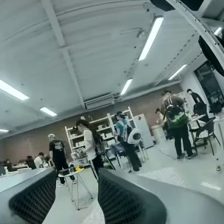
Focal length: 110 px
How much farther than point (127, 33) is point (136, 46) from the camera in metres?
0.60
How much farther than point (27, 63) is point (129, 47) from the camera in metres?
1.12
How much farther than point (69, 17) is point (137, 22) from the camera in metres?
0.73
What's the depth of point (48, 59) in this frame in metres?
2.09
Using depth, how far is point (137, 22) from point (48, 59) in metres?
2.13
